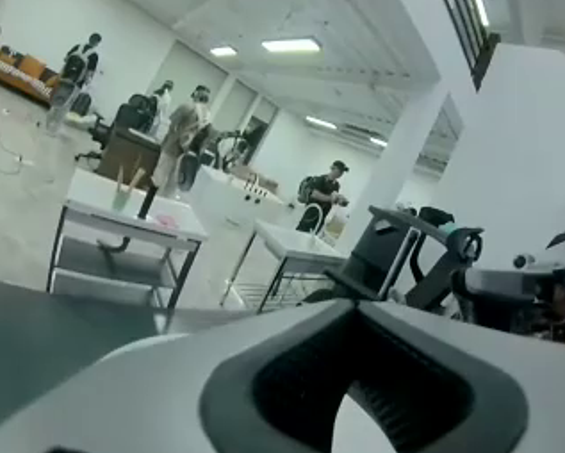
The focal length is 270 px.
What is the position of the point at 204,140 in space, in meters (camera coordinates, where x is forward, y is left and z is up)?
(2.943, 0.900, 0.932)

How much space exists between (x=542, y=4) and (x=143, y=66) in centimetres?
792.7

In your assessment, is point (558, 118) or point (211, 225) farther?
point (211, 225)

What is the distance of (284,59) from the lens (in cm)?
406.0

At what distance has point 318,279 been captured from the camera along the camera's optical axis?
6.910 feet

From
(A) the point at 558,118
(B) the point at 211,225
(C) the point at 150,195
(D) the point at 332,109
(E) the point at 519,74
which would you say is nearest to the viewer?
(C) the point at 150,195

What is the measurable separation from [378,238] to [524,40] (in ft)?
15.454

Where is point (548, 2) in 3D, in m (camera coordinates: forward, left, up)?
(2.143, -4.429, 3.783)

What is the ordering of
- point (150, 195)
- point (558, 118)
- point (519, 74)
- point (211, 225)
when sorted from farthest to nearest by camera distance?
point (211, 225) > point (519, 74) > point (558, 118) > point (150, 195)

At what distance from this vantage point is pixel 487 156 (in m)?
2.155

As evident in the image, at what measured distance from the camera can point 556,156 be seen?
161.1cm

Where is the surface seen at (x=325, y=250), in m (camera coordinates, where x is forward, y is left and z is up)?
(2.123, -0.329, -0.194)

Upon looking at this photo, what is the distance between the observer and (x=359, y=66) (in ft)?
9.884

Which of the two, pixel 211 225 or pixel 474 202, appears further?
pixel 211 225

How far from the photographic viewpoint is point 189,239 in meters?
1.416

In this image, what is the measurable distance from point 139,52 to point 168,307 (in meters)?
5.489

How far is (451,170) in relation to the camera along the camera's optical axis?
96.21 inches

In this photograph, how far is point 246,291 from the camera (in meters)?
2.457

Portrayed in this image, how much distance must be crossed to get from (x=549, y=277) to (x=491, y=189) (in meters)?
2.608

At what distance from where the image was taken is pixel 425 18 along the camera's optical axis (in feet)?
4.614

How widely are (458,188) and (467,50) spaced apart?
1.631 m

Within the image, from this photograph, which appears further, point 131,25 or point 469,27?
point 131,25

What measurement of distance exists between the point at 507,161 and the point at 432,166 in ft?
9.075
